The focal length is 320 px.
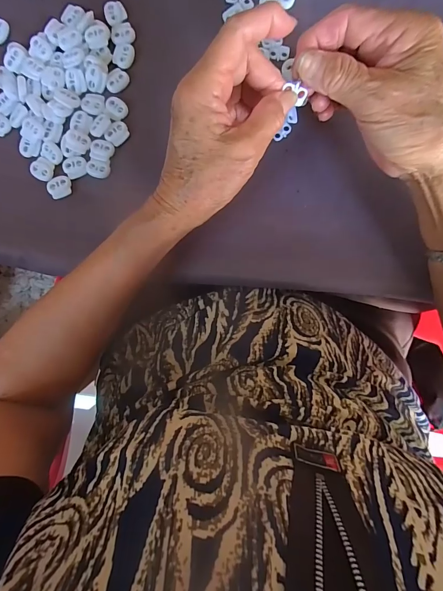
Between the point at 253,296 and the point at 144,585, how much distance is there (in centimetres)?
22.0

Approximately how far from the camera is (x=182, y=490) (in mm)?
163

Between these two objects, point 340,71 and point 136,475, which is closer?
point 136,475

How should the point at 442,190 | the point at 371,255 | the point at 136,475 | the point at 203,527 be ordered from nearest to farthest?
the point at 203,527 < the point at 136,475 < the point at 442,190 < the point at 371,255

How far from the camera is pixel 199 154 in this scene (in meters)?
0.197

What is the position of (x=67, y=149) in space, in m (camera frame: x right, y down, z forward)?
(-0.142, -0.135, 0.282)

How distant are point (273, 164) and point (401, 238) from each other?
0.126 metres

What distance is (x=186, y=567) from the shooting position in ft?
0.452

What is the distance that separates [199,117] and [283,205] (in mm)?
135

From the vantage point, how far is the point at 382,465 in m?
0.204

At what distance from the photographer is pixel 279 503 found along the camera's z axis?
0.164 metres

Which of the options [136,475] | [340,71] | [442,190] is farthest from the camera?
[442,190]

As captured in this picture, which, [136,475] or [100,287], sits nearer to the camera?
[136,475]

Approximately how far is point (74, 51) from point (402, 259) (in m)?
0.347

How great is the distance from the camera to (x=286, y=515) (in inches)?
6.36

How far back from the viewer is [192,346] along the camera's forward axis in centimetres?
28.1

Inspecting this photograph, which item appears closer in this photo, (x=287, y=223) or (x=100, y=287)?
(x=100, y=287)

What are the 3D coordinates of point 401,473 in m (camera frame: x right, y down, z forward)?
(0.103, 0.101, 0.201)

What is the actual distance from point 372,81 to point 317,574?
251 millimetres

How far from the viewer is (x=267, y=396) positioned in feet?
0.765

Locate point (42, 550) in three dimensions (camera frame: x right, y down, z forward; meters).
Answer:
(-0.085, 0.119, 0.155)

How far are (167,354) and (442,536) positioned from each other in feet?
0.660

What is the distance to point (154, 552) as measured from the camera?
5.56 inches
